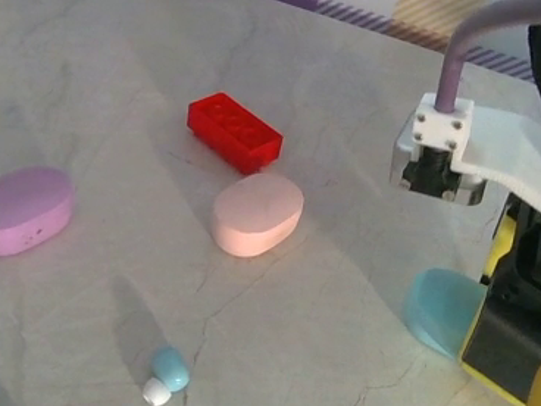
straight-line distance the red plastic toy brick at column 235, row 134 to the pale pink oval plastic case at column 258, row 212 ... 7.8 centimetres.
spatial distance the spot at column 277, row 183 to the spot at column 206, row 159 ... 6.6 centimetres.
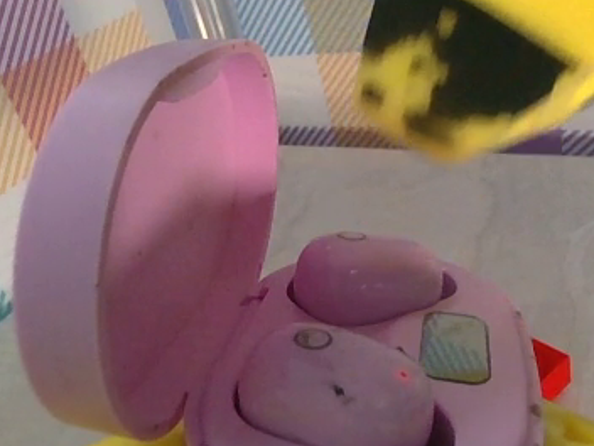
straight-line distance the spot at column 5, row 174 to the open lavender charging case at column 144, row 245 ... 56.2 centimetres.
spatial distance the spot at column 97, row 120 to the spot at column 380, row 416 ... 3.7 centimetres.
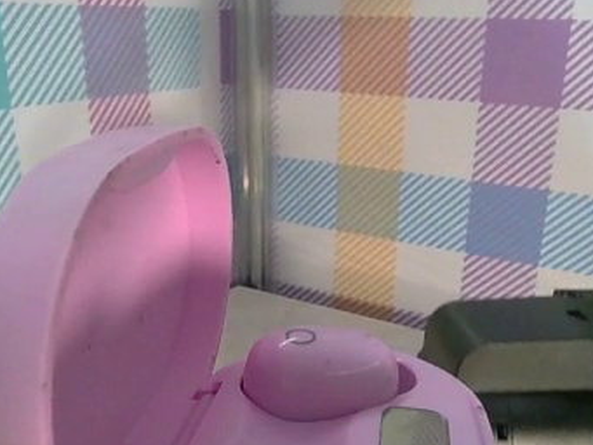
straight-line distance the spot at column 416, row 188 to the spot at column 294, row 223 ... 18.5 centimetres.
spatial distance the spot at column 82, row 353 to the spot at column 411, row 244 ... 79.2 centimetres.
